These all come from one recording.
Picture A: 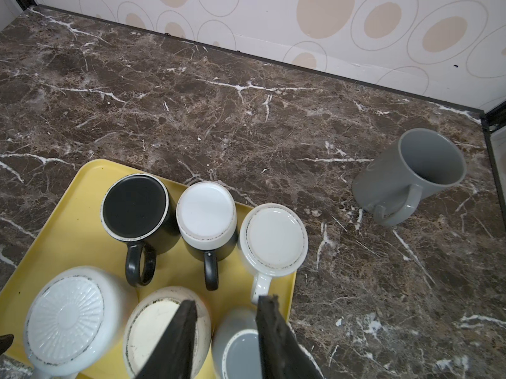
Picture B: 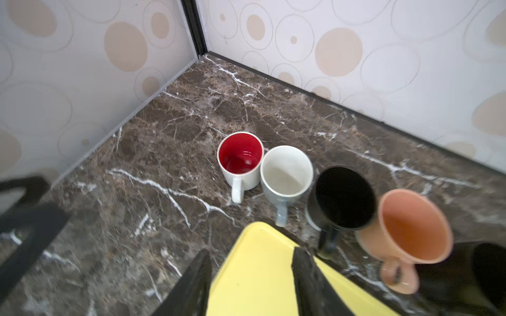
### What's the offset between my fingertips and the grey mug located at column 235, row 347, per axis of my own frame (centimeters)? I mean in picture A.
1.0 centimeters right, 12.0 centimeters down, 4.8 centimeters forward

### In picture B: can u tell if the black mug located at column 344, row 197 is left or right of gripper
right

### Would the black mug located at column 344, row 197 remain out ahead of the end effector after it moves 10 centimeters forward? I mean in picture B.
yes

